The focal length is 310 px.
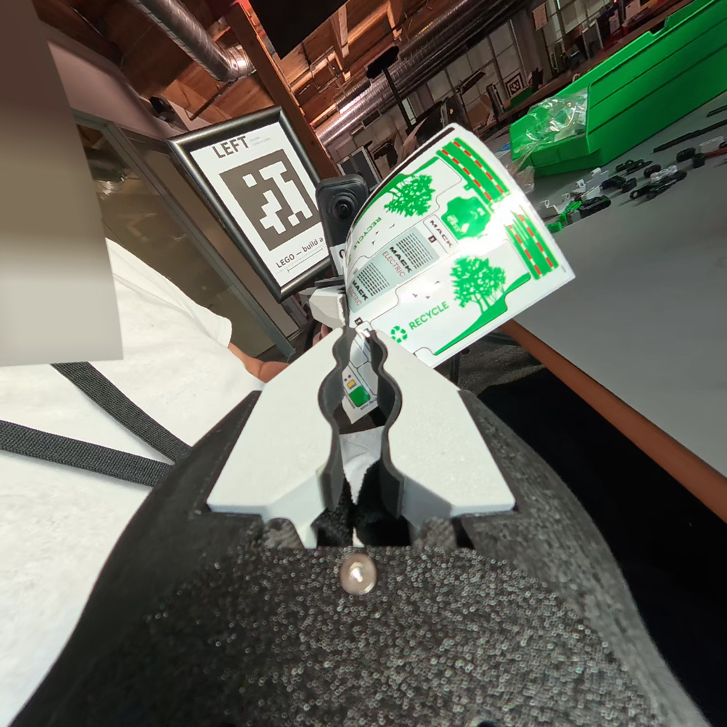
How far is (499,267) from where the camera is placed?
5.35 inches

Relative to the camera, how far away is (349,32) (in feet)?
16.051

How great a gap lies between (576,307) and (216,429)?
0.813 feet

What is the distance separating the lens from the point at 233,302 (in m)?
3.359

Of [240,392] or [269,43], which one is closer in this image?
[240,392]

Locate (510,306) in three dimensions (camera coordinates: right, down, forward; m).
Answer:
(0.067, -0.026, 0.138)

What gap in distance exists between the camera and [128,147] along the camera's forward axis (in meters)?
2.516

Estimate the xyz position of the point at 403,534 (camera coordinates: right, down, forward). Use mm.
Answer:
(25, 107, 191)

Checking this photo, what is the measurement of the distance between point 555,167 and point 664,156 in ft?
0.610

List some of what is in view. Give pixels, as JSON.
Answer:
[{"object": "crumpled clear bag", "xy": [551, 122]}]

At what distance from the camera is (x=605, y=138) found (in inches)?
15.91

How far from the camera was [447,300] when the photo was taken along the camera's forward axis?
14.1 centimetres

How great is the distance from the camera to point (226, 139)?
0.551 metres

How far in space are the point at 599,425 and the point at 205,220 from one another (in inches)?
149.94

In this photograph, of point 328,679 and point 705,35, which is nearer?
point 328,679

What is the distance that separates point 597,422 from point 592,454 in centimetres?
3.9

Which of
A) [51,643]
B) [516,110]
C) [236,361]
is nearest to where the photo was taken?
[51,643]

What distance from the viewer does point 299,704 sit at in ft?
0.124
